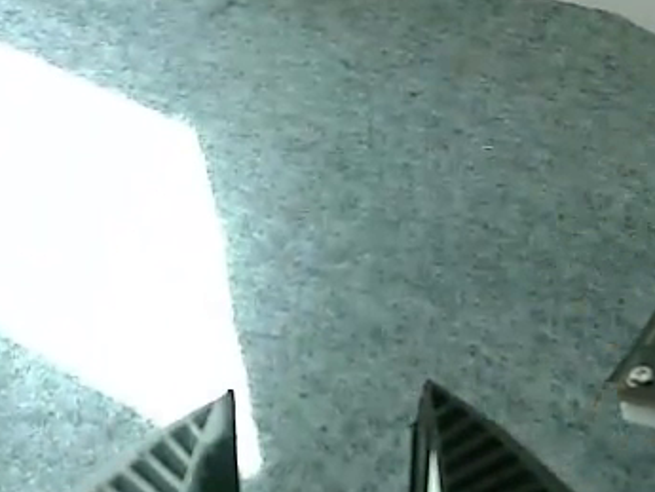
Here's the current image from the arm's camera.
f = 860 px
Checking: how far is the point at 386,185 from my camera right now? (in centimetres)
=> 37.1
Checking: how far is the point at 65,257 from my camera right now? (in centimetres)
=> 33.1
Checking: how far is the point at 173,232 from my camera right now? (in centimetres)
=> 34.1
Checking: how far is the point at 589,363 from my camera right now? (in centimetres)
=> 30.6
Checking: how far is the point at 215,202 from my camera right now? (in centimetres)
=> 35.7
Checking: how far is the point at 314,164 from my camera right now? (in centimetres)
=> 37.9
